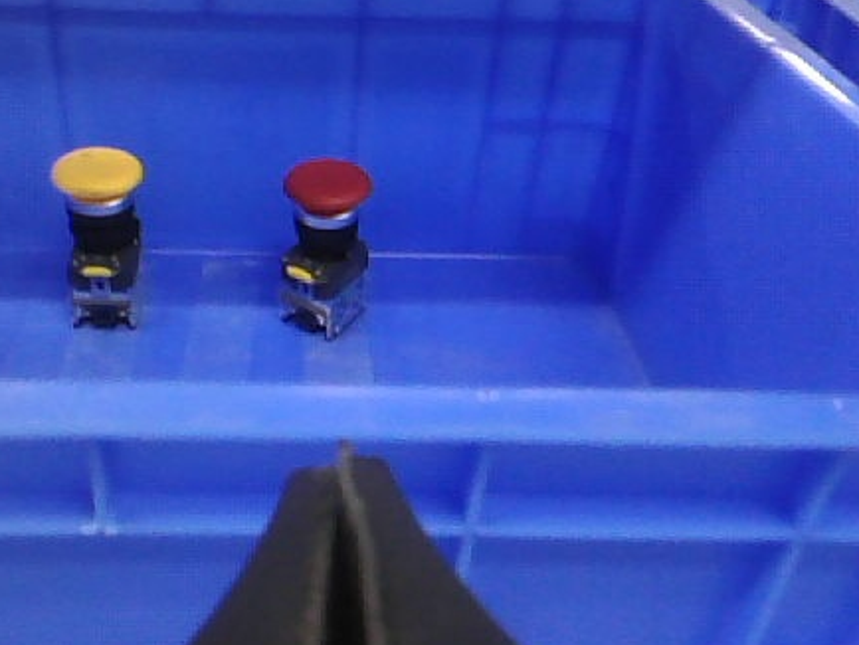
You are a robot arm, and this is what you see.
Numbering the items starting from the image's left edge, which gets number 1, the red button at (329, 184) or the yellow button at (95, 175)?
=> The yellow button.
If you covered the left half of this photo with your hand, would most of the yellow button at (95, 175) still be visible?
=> No.
